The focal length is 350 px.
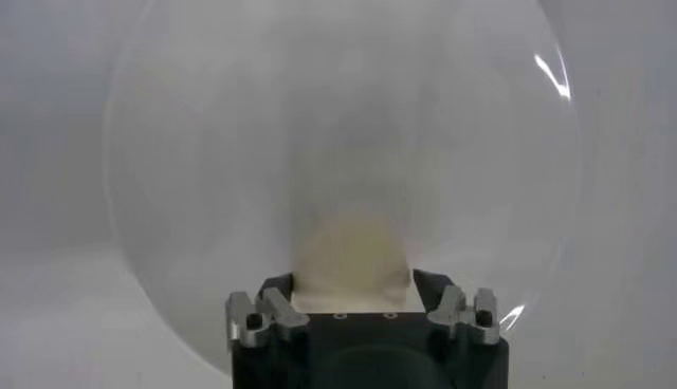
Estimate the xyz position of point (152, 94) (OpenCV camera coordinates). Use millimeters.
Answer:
(-103, -56, 189)

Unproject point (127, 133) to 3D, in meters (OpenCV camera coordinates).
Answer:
(-0.117, -0.035, 0.189)

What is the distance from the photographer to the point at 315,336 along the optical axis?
0.157 metres

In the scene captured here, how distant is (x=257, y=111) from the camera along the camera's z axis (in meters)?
0.214

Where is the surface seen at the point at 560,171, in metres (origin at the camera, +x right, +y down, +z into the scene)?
(0.162, -0.020, 0.259)

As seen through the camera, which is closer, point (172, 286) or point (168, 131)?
point (168, 131)

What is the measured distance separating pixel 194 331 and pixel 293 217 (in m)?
0.097

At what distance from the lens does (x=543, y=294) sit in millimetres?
283

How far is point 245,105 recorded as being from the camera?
21.2 centimetres

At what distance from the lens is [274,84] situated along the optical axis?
0.705 feet

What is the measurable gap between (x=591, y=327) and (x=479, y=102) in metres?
0.231

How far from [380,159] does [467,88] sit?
0.080 m

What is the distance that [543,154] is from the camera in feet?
0.840

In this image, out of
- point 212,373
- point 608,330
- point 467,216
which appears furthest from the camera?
point 608,330

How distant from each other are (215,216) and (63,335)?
11.3cm

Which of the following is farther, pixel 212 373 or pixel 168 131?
pixel 212 373

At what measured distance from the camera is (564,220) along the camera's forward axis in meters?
0.269

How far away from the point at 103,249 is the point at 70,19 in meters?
0.131

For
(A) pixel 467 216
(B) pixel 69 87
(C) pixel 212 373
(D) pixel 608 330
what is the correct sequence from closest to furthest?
(B) pixel 69 87
(C) pixel 212 373
(A) pixel 467 216
(D) pixel 608 330

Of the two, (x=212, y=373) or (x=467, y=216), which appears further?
(x=467, y=216)

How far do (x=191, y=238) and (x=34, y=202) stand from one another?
0.285 ft

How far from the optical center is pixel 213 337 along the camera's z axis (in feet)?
0.747

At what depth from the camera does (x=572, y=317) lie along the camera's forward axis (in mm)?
304
